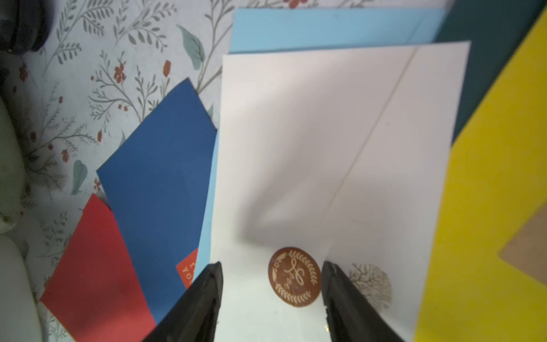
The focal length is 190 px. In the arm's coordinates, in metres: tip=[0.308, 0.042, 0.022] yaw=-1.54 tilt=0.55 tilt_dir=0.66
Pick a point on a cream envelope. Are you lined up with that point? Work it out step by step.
Cream envelope: at (306, 103)
Where the gripper would land: (279, 266)
Error right in the image ≈ 0.014 m
Error up in the image ≈ 0.081 m
Image right, in the arm's axes = (cos(yaw), sin(yaw)) = (cos(-1.54), sin(-1.54)) = (0.031, -1.000)
Image up, in the arm's axes = (-sin(yaw), cos(yaw)) = (1.000, 0.031)
Move = error right · image right + error up · image up = 0.014 · (0.031, -1.000) + 0.081 · (1.000, 0.031) = (0.081, -0.011) m
Goal = tip + move = (0.308, 0.042) + (0.081, -0.011) = (0.389, 0.031) m
Distance to move = √(0.081² + (-0.011)²) = 0.082 m
Lined up (within 0.02 m)? 0.082 ≥ 0.02, so no
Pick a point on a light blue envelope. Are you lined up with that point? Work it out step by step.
Light blue envelope: at (318, 29)
Where the gripper would land: (279, 266)
Error right in the image ≈ 0.020 m
Error up in the image ≈ 0.115 m
Image right, in the arm's axes = (cos(yaw), sin(yaw)) = (cos(-1.54), sin(-1.54)) = (0.031, -1.000)
Image up, in the arm's axes = (-sin(yaw), cos(yaw)) = (1.000, 0.031)
Move = error right · image right + error up · image up = 0.020 · (0.031, -1.000) + 0.115 · (1.000, 0.031) = (0.116, -0.016) m
Goal = tip + move = (0.308, 0.042) + (0.116, -0.016) = (0.424, 0.026) m
Distance to move = √(0.116² + (-0.016)²) = 0.117 m
Lined up (within 0.02 m)? 0.117 ≥ 0.02, so no
